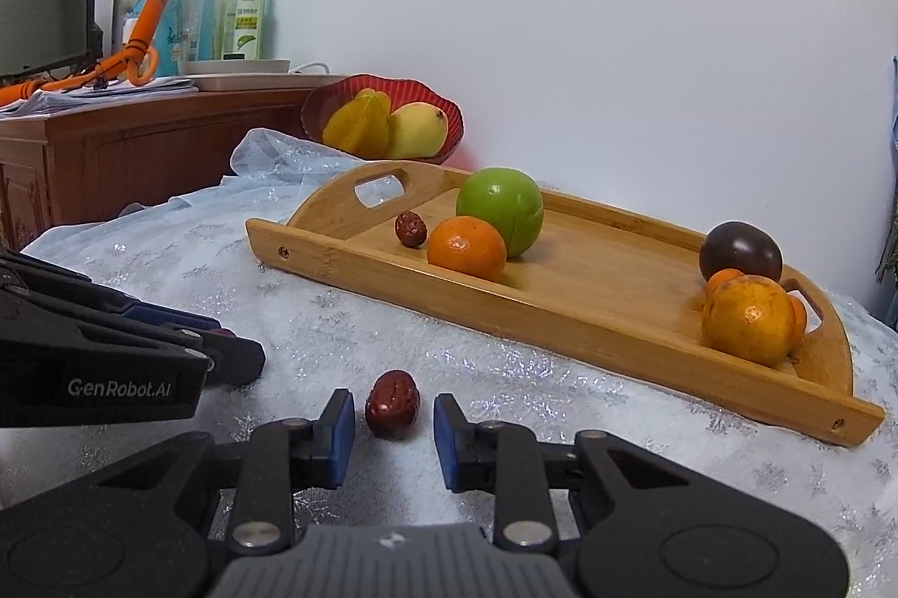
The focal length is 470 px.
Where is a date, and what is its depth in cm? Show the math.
Location: (391, 407)
Edges: (368, 397), (417, 412)
Size in the image = √((417 - 368)² + (412 - 397)²) = 51 px
Physical size ≈ 1.9 cm
Depth = focal length × physical size / size in the image = 470 × 1.9 / 51 = 17.5 cm
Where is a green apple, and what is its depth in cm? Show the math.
Location: (501, 196)
Edges: (470, 176), (539, 234)
Size in the image = √((539 - 470)² + (234 - 176)²) = 90 px
Physical size ≈ 5.8 cm
Depth = focal length × physical size / size in the image = 470 × 5.8 / 90 = 30.3 cm
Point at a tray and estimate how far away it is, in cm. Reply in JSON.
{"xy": [609, 289], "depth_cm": 27.2}
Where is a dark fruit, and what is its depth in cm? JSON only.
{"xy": [733, 244], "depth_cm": 25.0}
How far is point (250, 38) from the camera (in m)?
0.656
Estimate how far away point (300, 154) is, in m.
0.486
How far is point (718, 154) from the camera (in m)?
0.527
